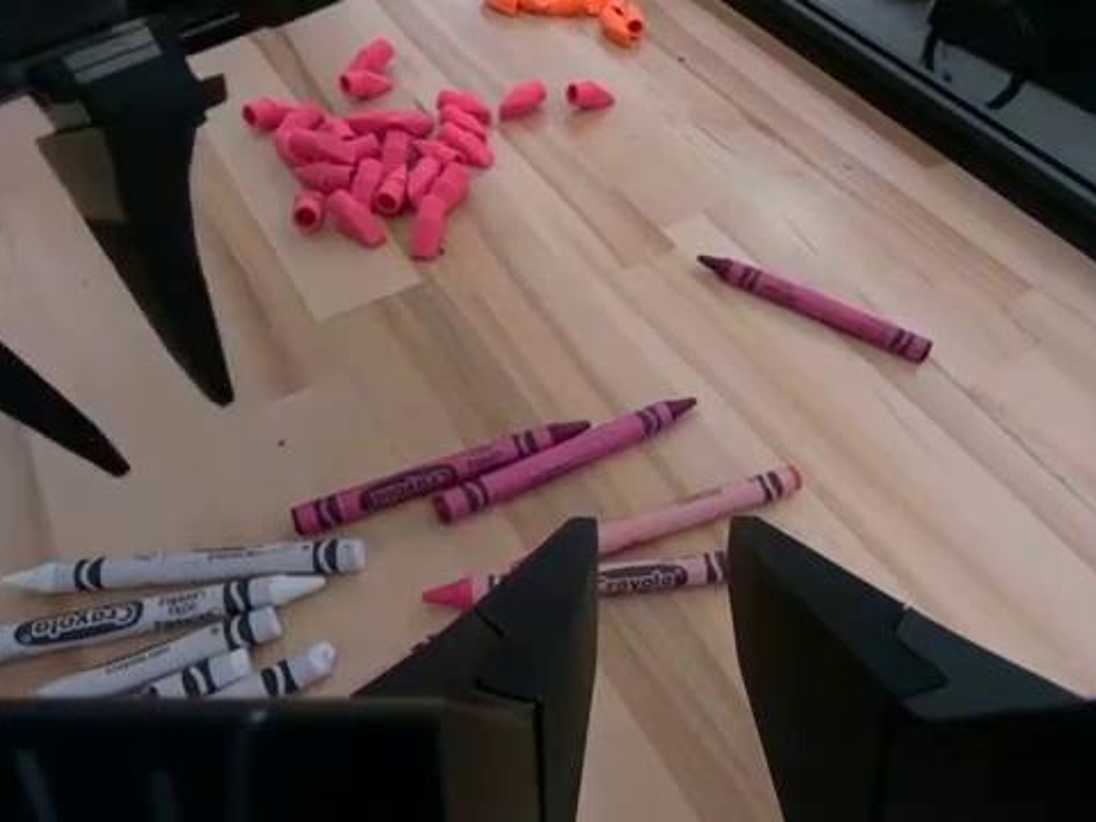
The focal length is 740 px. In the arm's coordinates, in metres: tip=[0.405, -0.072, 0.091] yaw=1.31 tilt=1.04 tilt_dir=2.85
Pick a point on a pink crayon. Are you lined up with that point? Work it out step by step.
Pink crayon: at (871, 329)
Going straight down, the gripper lands at: (626, 731)
Error right in the image ~ 0.091 m
Error up in the image ~ 0.140 m
Image right, in the arm's axes = (cos(yaw), sin(yaw)) = (cos(1.31), sin(1.31)) = (0.258, 0.966)
Image up, in the arm's axes = (-sin(yaw), cos(yaw)) = (-0.966, 0.258)
Move = error right * image right + error up * image up = 0.091 * (0.258, 0.966) + 0.140 * (-0.966, 0.258) = (-0.112, 0.124) m
Target = tip + move = (0.405, -0.072) + (-0.112, 0.124) = (0.293, 0.052) m
Distance to move = sqrt((-0.112)**2 + 0.124**2) = 0.167 m
Lined up (within 0.02 m)? 0.167 >= 0.02, so no
